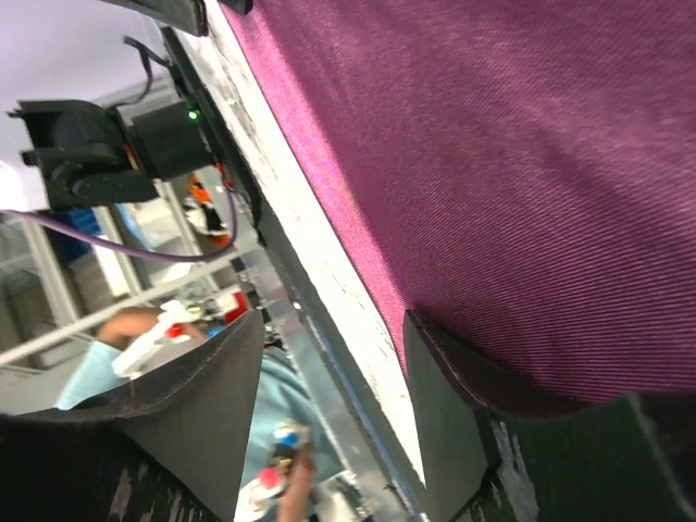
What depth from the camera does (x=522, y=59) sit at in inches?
2.48

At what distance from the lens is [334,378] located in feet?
1.34

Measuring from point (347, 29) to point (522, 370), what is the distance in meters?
0.09

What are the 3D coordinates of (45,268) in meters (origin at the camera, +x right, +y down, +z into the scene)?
(-1.611, 0.026, 2.223)

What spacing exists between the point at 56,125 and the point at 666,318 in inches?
16.00

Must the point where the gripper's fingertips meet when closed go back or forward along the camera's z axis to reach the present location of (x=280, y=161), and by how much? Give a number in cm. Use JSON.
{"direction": "forward", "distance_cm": 8.8}

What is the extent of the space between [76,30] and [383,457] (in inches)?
24.98

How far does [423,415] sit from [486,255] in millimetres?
53

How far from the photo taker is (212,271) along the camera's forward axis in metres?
2.18

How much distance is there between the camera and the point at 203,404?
3.56 inches

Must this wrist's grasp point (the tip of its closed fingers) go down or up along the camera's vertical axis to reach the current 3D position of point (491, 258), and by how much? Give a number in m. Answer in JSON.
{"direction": "up", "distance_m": 0.021}

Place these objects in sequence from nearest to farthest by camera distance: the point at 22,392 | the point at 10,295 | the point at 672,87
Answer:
the point at 672,87, the point at 22,392, the point at 10,295

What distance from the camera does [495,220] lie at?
0.09m

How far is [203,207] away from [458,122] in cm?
237.4

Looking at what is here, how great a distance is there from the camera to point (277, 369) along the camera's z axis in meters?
1.11

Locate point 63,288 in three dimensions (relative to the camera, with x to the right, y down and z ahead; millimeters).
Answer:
(-1504, 134, 2211)

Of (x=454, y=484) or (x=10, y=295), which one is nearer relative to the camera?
(x=454, y=484)

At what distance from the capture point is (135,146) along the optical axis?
367mm

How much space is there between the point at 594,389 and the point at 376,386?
19.9 cm

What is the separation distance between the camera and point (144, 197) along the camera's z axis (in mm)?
379

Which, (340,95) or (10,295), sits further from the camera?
(10,295)

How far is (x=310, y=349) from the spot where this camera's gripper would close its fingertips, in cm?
34.8

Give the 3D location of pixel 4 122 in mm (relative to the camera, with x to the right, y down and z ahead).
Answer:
(-260, -106, 316)

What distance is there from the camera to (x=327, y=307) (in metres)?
0.30

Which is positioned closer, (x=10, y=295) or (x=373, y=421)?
(x=373, y=421)

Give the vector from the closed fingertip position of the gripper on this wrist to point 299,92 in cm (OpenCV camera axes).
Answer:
(-1.3, -8.1, 0.6)

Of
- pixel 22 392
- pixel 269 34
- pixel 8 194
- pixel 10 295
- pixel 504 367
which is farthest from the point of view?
pixel 10 295
